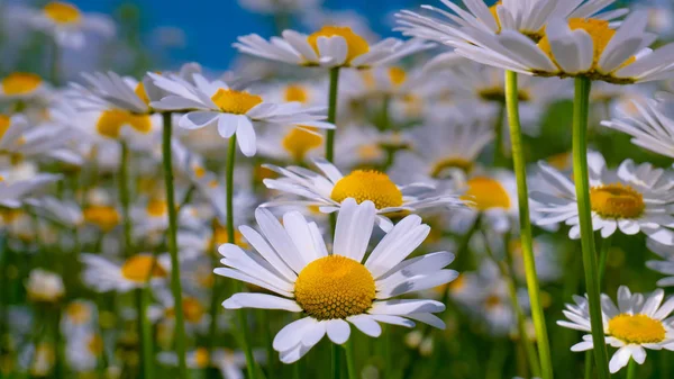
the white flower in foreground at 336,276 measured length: 5.1 cm
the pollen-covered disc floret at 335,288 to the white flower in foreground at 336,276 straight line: 0.3 cm
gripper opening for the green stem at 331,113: 0.2 cm
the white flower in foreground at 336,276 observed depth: 22.4 cm
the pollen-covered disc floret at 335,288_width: 1.6 cm
